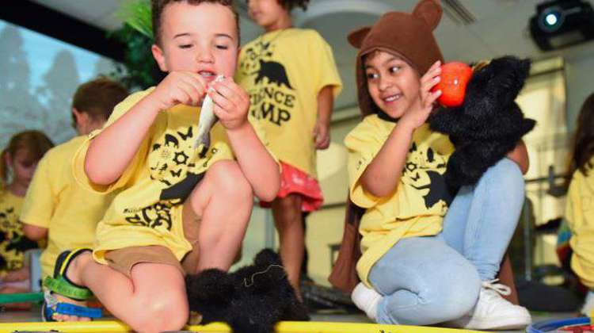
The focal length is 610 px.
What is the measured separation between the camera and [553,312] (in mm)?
2393

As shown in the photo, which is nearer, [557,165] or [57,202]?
[57,202]

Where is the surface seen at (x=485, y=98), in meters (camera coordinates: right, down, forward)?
(0.39, -0.14, 1.27)

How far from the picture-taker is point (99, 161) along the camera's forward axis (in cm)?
121

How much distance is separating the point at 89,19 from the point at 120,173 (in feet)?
10.2

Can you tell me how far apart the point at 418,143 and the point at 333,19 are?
7.68 feet

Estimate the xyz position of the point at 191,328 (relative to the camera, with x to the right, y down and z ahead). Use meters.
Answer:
(-0.19, 0.30, 1.11)

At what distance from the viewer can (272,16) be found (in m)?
2.20

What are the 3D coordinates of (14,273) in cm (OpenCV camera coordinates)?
(-116, 44, 249)

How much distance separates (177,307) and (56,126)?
3183 mm

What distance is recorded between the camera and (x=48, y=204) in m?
1.89

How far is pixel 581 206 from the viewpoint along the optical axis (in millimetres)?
1946

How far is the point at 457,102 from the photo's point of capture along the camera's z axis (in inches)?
51.3

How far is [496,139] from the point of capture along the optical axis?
1354 mm

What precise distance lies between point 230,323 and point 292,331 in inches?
4.6

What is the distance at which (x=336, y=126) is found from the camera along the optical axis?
5289 millimetres

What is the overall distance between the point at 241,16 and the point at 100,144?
8.94 feet

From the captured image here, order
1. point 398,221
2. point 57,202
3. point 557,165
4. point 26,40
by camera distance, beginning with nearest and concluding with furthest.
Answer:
point 398,221 → point 57,202 → point 26,40 → point 557,165

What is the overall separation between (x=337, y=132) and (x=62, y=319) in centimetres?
411

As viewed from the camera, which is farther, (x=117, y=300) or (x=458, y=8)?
(x=458, y=8)

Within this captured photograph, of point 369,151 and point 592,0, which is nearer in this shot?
point 369,151

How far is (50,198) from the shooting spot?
1.89 m

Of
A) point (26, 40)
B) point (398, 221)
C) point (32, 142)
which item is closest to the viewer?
point (398, 221)
